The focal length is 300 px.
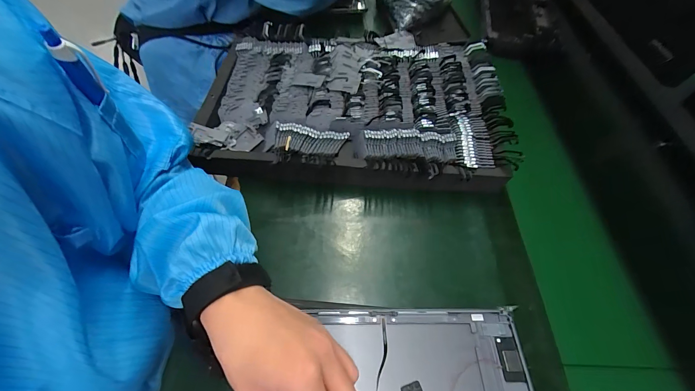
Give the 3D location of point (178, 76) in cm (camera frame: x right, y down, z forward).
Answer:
(-39.7, -27.9, 70.1)

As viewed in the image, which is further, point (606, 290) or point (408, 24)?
point (606, 290)

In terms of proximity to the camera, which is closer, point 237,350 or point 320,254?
point 237,350

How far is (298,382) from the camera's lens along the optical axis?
0.648ft

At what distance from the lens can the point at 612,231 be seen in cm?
70.2

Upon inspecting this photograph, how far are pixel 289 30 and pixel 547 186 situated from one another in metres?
0.620

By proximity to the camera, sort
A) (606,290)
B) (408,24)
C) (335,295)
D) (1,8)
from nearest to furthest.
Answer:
(1,8)
(335,295)
(408,24)
(606,290)

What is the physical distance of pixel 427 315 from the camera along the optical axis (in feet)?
0.979

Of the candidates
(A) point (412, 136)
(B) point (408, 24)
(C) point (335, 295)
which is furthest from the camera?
(B) point (408, 24)

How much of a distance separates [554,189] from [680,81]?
10.29 inches

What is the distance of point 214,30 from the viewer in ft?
2.150

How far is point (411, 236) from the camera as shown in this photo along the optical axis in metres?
0.381

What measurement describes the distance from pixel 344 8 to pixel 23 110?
0.610 m

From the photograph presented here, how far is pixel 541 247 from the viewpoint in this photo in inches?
29.09

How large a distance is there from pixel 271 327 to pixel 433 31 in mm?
650

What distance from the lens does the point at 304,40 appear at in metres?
0.521

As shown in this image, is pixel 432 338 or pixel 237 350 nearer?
pixel 237 350

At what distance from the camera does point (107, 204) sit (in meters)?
0.227

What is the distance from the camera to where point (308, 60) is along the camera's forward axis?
19.27 inches

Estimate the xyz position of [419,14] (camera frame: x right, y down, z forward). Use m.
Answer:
(0.151, -0.376, 0.621)

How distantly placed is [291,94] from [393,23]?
1.065 ft

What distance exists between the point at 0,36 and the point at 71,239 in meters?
0.135

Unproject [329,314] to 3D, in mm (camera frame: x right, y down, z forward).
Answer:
(-18, 117, 293)
